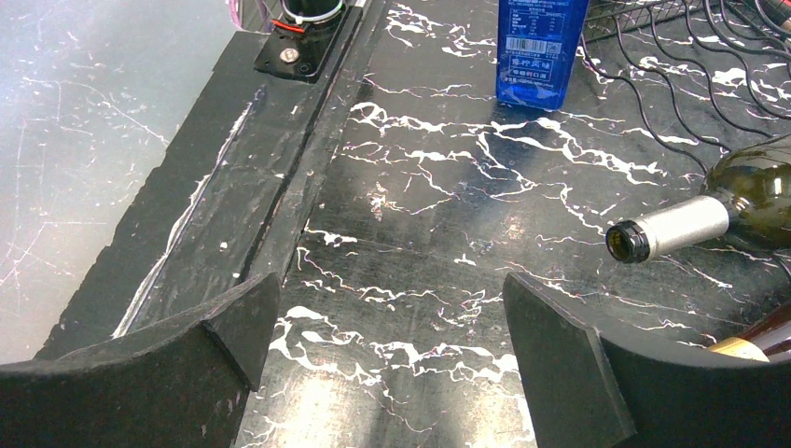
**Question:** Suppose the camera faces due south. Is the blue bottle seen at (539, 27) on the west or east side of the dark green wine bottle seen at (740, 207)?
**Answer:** east

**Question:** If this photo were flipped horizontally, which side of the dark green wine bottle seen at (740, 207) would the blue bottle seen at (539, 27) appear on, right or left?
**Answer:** right

